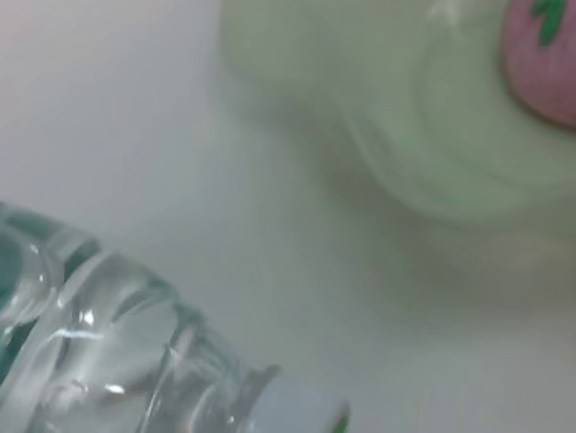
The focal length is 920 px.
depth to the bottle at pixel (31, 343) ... 19.5 centimetres
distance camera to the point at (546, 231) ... 27.3 centimetres
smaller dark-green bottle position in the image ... not in view
